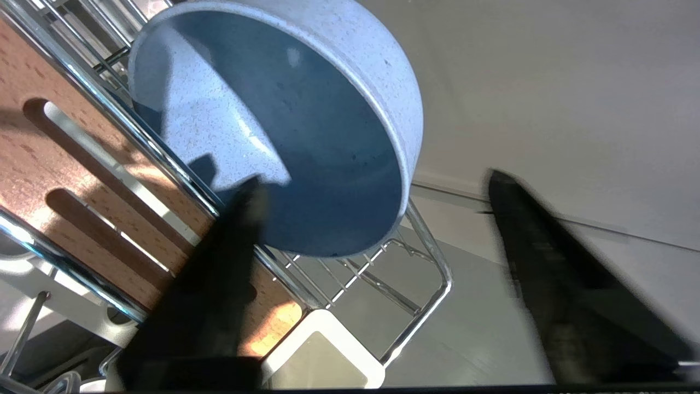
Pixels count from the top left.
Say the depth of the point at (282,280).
It's about 0.168 m away.
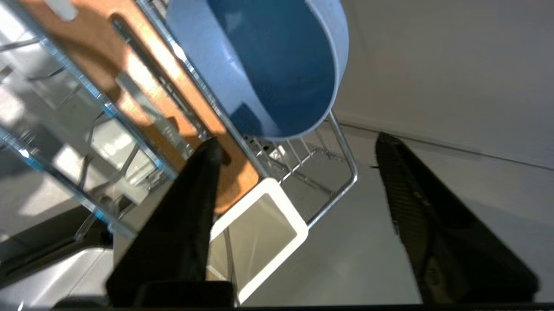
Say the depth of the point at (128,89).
It's about 0.159 m away.
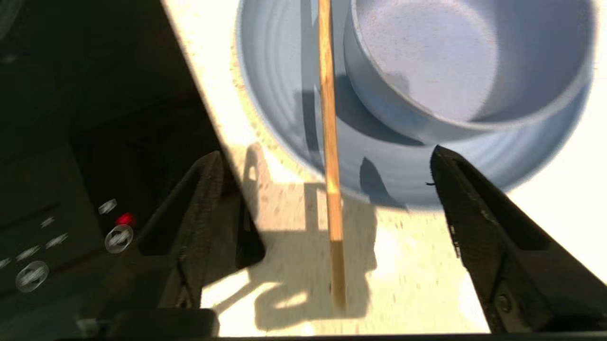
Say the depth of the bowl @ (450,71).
It's about 0.184 m away.
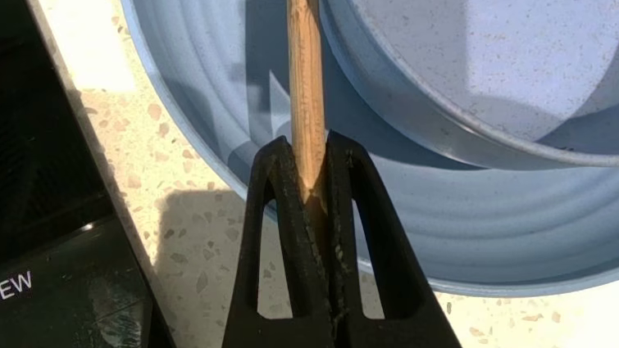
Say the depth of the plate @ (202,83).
It's about 0.148 m away.
